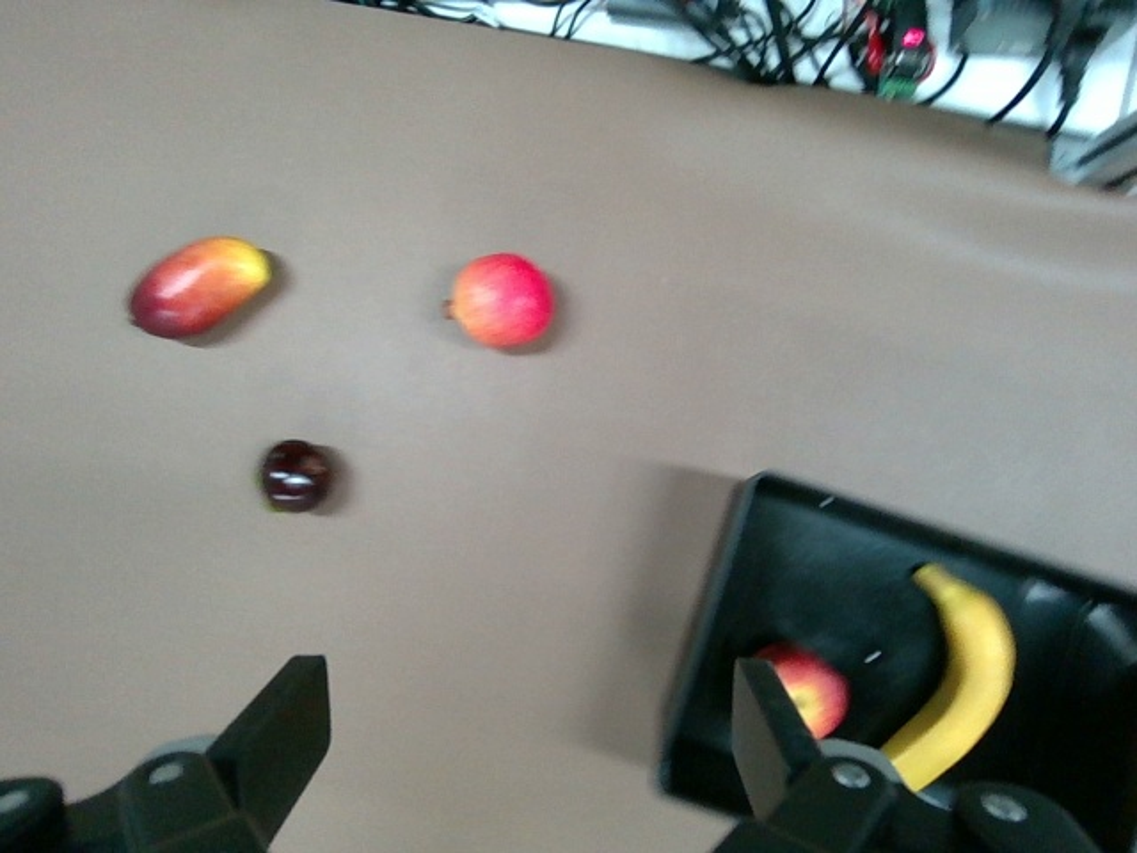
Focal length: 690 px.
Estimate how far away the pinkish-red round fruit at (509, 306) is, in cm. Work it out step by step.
True span ≈ 7.8 cm
Opposite edges: (465, 265), (539, 334)
Span in pixels = sqrt((539 - 465)^2 + (334 - 265)^2) = 101 px
Depth = focal length * true span / span in pixels = 690 * 7.8 / 101 = 53.3 cm
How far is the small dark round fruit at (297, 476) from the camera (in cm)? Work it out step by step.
True span ≈ 5.8 cm
Opposite edges: (297, 439), (297, 510)
Span in pixels = 510 - 439 = 71 px
Depth = focal length * true span / span in pixels = 690 * 5.8 / 71 = 56.4 cm
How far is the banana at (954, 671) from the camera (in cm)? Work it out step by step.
True span ≈ 15.1 cm
Opposite edges: (935, 779), (970, 585)
Span in pixels = sqrt((970 - 935)^2 + (779 - 585)^2) = 197 px
Depth = focal length * true span / span in pixels = 690 * 15.1 / 197 = 52.9 cm
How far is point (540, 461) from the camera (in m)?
0.592
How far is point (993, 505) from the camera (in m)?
0.568
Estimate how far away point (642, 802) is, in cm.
58.2
